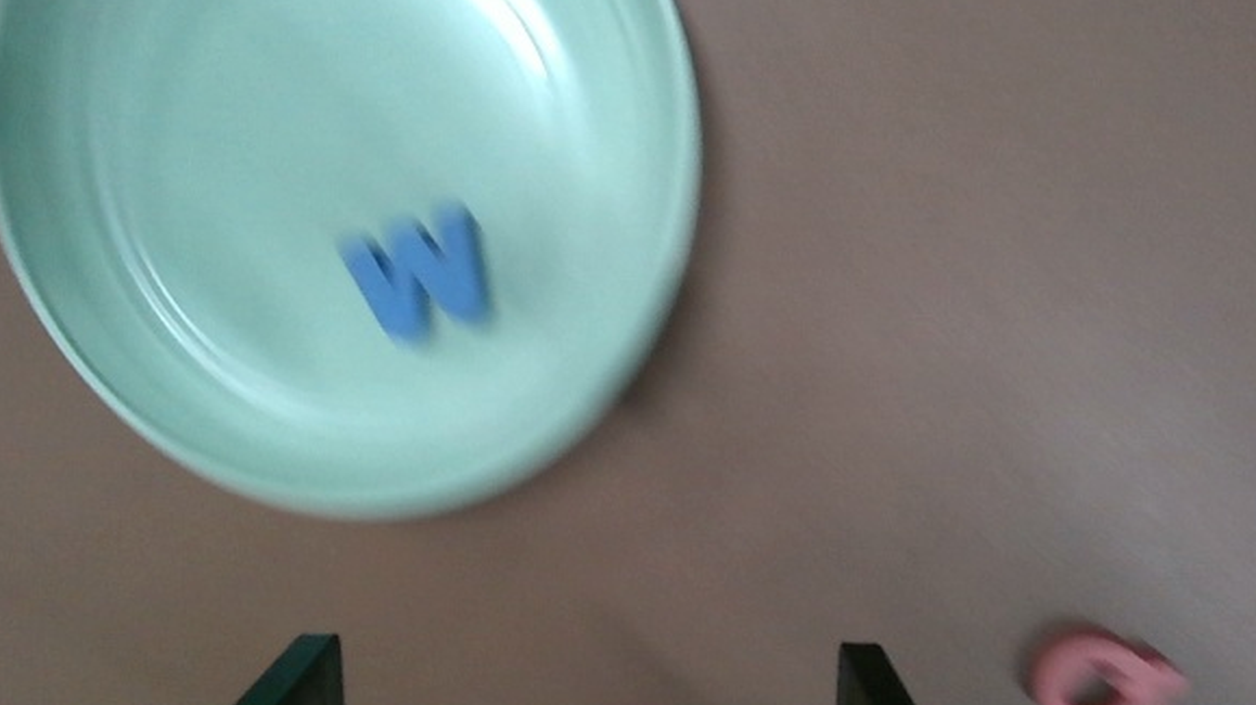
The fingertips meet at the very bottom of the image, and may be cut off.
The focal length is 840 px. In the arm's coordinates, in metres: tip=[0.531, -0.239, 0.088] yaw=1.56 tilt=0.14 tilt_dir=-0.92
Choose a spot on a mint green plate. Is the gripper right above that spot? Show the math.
Mint green plate: pixel (259, 50)
Spot straight below the gripper: (645, 515)
Error right in the picture ≈ -0.105 m
Error up in the picture ≈ 0.138 m
Picture right, in the arm's axes = (cos(yaw), sin(yaw)) = (cos(1.56), sin(1.56)) = (0.011, 1.000)
Picture up, in the arm's axes = (-sin(yaw), cos(yaw)) = (-1.000, 0.011)
Move = error right × picture right + error up × picture up = -0.105 × (0.011, 1.000) + 0.138 × (-1.000, 0.011) = (-0.139, -0.103) m
Goal = tip + move = (0.531, -0.239) + (-0.139, -0.103) = (0.392, -0.342) m
Distance to move = √((-0.139)² + (-0.103)²) = 0.173 m
Lined up (within 0.02 m)? 0.173 ≥ 0.02, so no
